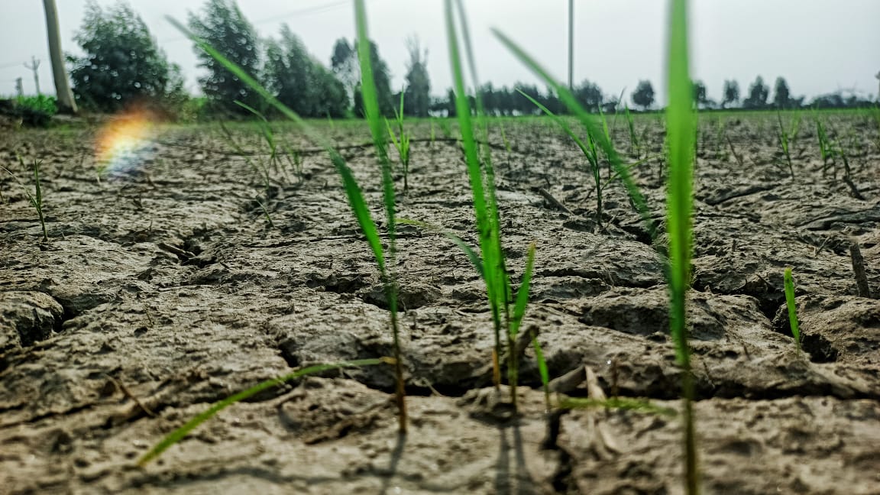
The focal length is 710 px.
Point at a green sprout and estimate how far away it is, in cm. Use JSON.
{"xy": [402, 143], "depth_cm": 99.9}
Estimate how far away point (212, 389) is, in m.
0.49
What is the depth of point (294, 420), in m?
0.46
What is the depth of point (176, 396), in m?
0.48
